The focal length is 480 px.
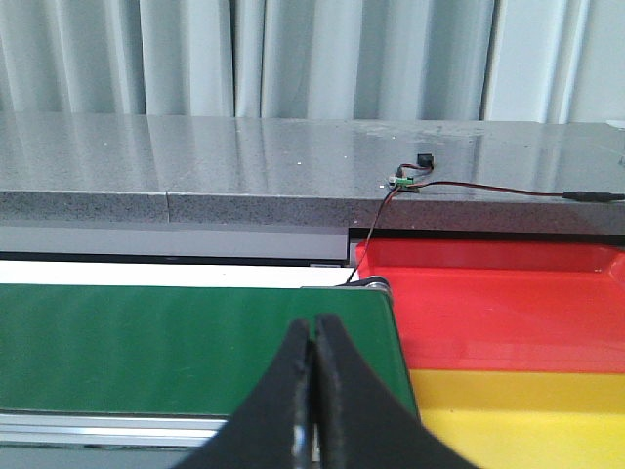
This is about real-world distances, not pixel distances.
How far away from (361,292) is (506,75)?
34.77 inches

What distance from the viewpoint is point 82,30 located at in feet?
3.65

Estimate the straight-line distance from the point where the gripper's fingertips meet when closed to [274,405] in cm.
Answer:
4.2

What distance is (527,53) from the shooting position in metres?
1.07

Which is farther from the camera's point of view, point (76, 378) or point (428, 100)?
point (428, 100)

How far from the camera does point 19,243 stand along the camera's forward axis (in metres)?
0.63

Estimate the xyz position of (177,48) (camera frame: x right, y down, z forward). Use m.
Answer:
(-0.308, -0.406, 1.126)

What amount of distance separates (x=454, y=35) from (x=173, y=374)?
1033mm

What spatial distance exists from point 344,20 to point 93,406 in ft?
3.25

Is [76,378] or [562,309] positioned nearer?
[76,378]

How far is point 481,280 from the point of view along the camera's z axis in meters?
0.57

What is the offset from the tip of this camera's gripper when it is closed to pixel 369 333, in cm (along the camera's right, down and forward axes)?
(4.1, 4.9, 23.6)

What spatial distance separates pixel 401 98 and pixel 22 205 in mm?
833

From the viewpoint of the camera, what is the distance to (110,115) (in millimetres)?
1126

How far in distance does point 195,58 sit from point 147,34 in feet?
0.38

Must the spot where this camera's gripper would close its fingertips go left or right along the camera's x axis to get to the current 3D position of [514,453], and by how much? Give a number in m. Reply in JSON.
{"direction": "right", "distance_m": 0.139}

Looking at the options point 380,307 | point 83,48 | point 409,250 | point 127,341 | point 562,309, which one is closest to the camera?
point 127,341

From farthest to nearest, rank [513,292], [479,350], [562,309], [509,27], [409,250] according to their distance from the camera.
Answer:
[509,27], [409,250], [513,292], [562,309], [479,350]

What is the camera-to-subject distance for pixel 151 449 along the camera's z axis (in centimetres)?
28.3

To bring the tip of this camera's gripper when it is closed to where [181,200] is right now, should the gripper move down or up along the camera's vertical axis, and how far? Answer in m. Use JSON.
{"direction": "up", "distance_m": 0.059}

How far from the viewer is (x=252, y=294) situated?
1.323ft

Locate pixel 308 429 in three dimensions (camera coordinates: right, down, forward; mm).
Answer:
(0, 31, 72)

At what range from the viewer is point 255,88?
111.9cm

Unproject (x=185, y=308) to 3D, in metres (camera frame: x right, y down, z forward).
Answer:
(-0.099, 0.068, 0.383)

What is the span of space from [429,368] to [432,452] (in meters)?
0.34

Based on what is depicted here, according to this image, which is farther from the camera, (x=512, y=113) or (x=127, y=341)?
(x=512, y=113)

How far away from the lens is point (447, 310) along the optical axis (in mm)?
514
